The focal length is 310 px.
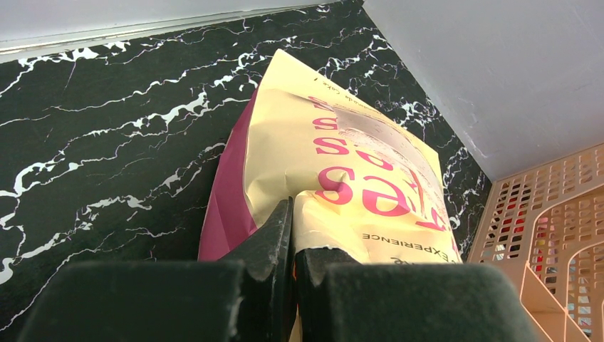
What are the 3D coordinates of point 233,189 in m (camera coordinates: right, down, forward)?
(-0.035, 0.009, 0.173)

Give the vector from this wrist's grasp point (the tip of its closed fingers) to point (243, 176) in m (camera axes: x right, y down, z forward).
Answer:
(-0.026, -0.017, 0.015)

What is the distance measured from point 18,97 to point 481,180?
685 mm

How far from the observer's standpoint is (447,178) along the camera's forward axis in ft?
1.752

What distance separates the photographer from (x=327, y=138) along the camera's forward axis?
0.569ft

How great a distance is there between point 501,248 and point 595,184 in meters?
0.147

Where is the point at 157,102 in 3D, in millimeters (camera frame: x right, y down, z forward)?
(-145, -74, 318)

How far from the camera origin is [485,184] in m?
0.595

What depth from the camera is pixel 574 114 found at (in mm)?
506

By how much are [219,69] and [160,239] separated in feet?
0.705

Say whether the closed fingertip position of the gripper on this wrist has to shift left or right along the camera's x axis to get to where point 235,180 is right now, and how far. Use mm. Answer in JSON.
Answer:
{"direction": "left", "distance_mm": 32}

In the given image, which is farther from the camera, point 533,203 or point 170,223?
point 533,203

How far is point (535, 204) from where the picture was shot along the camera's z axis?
47.5 cm

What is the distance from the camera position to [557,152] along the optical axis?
54.3 cm

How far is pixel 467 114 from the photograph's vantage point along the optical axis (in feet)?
1.998

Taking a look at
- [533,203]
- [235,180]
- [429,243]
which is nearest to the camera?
[429,243]

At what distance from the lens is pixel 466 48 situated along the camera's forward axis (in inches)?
22.10

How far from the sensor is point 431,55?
1.978ft

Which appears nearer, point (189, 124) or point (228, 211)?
point (228, 211)

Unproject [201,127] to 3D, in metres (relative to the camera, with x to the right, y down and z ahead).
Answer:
(-0.102, -0.050, 0.333)

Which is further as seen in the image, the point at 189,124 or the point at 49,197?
the point at 189,124

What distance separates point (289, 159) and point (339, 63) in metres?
0.397

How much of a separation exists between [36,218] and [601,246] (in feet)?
2.561

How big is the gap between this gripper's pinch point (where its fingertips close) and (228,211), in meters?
0.046

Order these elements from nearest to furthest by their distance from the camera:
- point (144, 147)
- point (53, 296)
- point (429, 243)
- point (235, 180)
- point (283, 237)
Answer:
point (53, 296) → point (283, 237) → point (429, 243) → point (235, 180) → point (144, 147)

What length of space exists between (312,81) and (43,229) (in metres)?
0.247

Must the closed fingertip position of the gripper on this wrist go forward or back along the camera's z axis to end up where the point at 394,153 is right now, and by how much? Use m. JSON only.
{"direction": "forward", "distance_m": 0.042}
